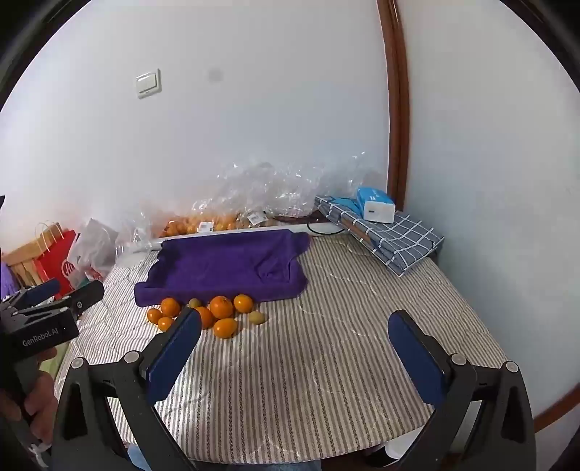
**Question:** Which one is more in the foreground, the point at (139, 201) or the point at (143, 262)?
(a) the point at (139, 201)
(b) the point at (143, 262)
**Answer:** (b)

**Question:** 200 cm — is the point at (388, 192) closer than that to the camera?
(a) No
(b) Yes
**Answer:** (b)

**Question:** Depth to the point at (425, 74), please.
(a) 80.6 cm
(b) 41.8 cm
**Answer:** (b)

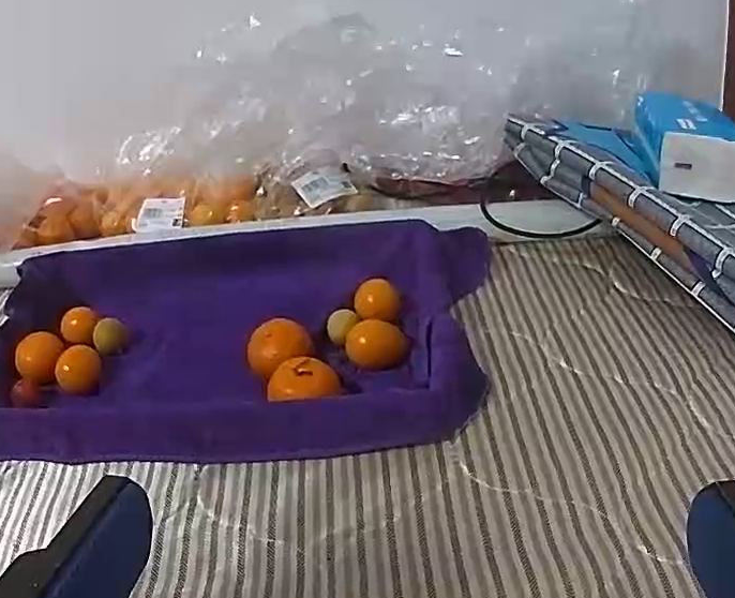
**Question:** Which one is more in the foreground, the point at (567, 273) or the point at (276, 1)?
(a) the point at (567, 273)
(b) the point at (276, 1)
**Answer:** (a)

**Question:** 100 cm — is the point at (140, 14) closer than that to the camera?
(a) Yes
(b) No
**Answer:** (a)

**Question:** Depth to the point at (294, 542), please.
(a) 32.7 cm
(b) 239.7 cm
(c) 123.4 cm
(d) 63.5 cm
**Answer:** (a)

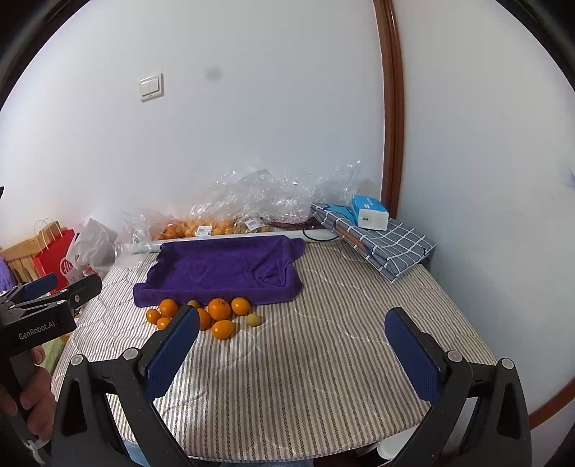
**Question:** Which one is more in the foreground, the point at (306, 276) or the point at (241, 220)?
(a) the point at (241, 220)
(b) the point at (306, 276)
**Answer:** (b)

**Question:** 20 cm — is the point at (178, 77) closer than that to the camera?
(a) No
(b) Yes
**Answer:** (a)

**Question:** Depth to the point at (382, 392), please.
(a) 54.1 cm
(b) 11.8 cm
(c) 25.3 cm
(d) 115.7 cm
**Answer:** (c)

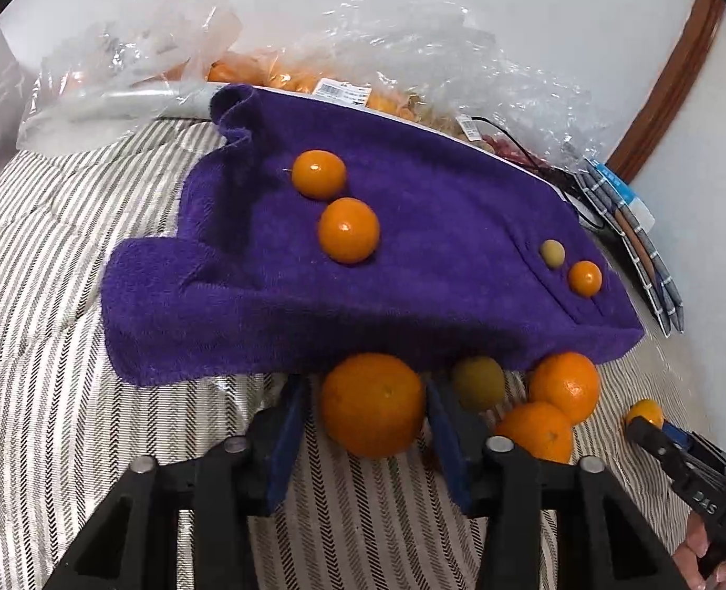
**Question:** Which one is more in the foreground, the point at (586, 140) or the point at (131, 486)?
(a) the point at (131, 486)
(b) the point at (586, 140)
**Answer:** (a)

**Question:** 7 cm — is the point at (262, 265) closer than that to the camera?
(a) No
(b) Yes
**Answer:** (a)

**Question:** Depth to the point at (342, 79), please.
(a) 29.8 cm
(b) 50.6 cm
**Answer:** (a)

